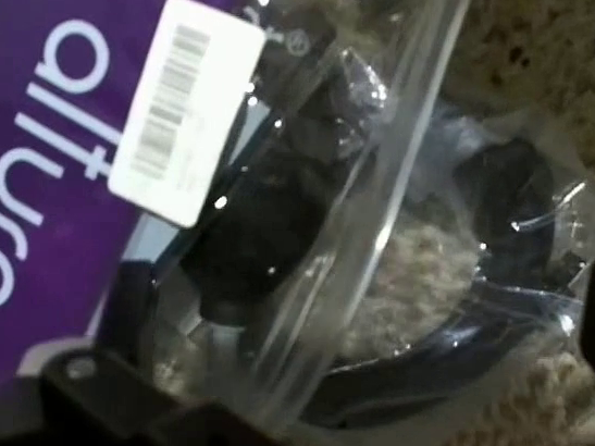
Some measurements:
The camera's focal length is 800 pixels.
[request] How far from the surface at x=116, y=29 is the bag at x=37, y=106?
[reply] 2.9 centimetres.
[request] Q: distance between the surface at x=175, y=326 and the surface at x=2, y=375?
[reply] 4.9 centimetres.
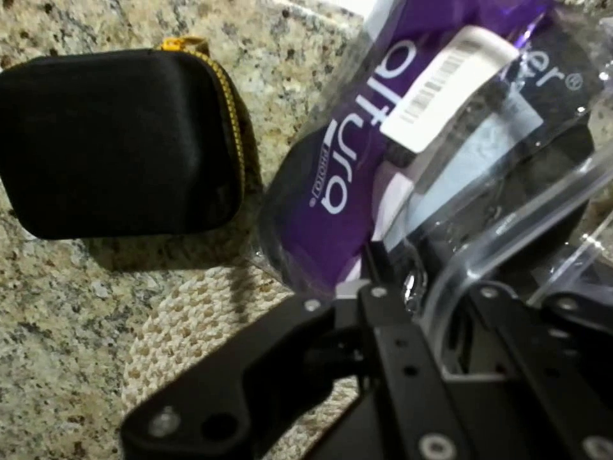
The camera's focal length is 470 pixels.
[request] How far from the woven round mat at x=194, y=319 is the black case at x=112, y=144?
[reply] 14.6 centimetres.
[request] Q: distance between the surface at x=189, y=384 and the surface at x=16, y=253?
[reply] 31.4 centimetres.
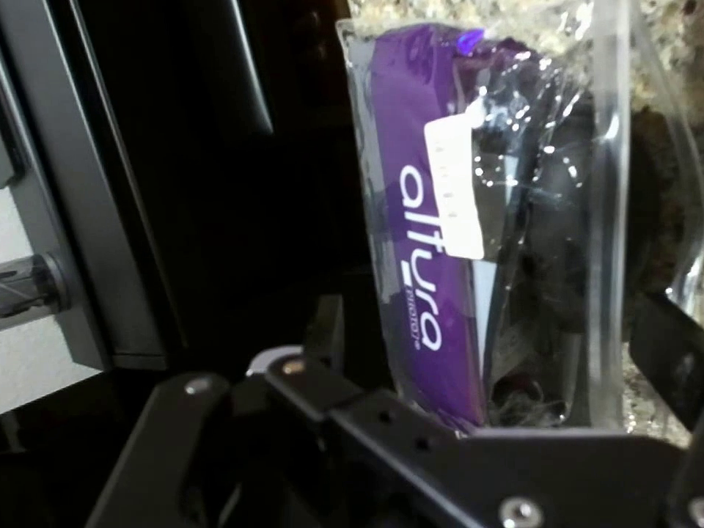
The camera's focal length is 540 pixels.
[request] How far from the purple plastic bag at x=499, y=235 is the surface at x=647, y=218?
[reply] 6.6 centimetres.
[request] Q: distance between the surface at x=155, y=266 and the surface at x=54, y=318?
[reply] 39.4 centimetres.
